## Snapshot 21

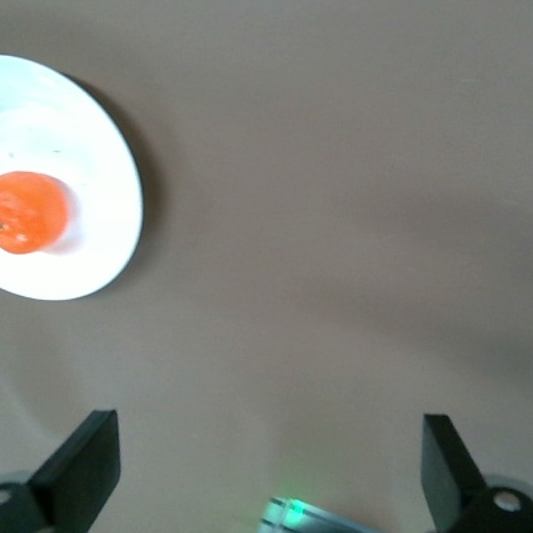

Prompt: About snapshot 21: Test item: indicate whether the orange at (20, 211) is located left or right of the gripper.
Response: Left

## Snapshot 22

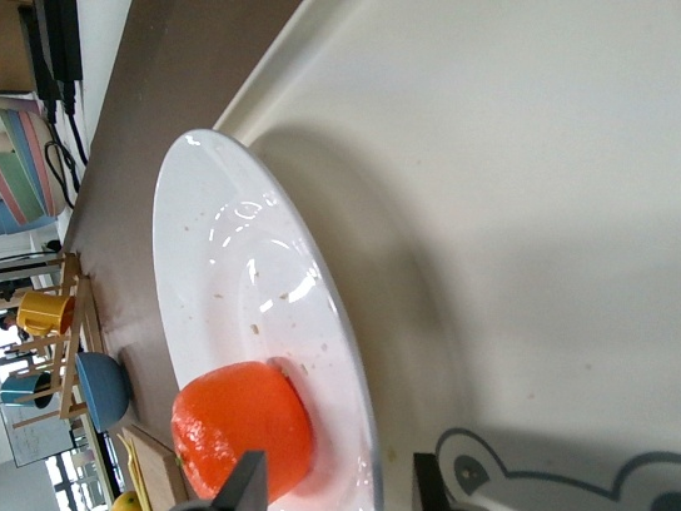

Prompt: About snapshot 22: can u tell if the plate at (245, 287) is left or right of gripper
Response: Left

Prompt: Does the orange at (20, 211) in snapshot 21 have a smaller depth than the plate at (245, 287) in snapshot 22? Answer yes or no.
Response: No

